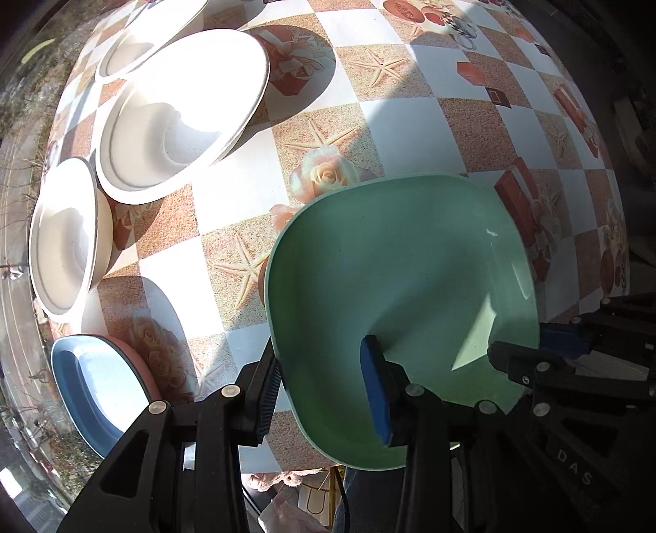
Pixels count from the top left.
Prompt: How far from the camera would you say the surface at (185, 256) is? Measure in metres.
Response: About 0.175 m from the camera.

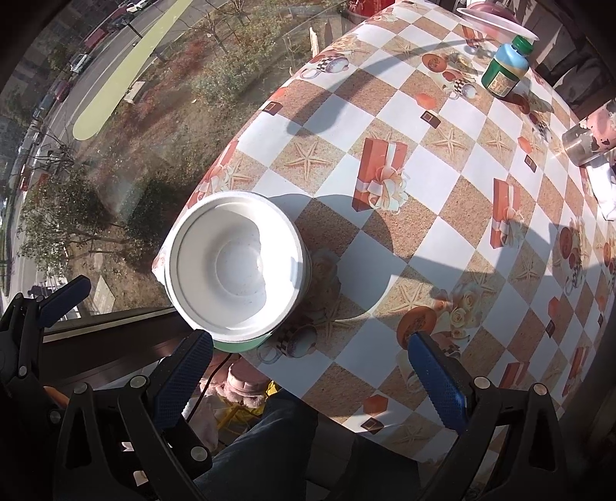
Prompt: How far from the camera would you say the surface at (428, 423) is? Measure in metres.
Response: About 0.235 m from the camera.

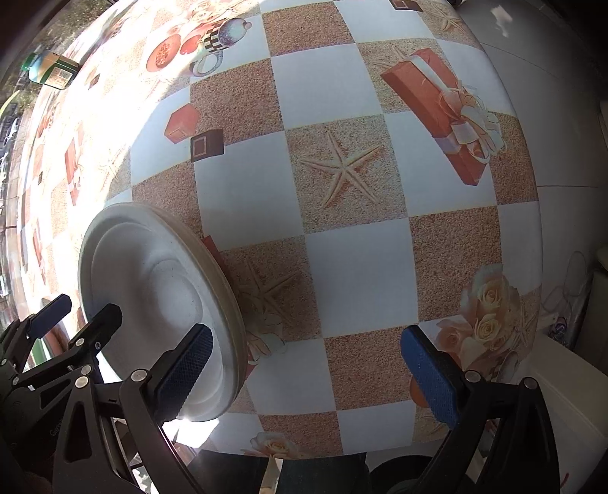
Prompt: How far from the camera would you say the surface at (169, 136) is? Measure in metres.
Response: About 0.183 m from the camera.

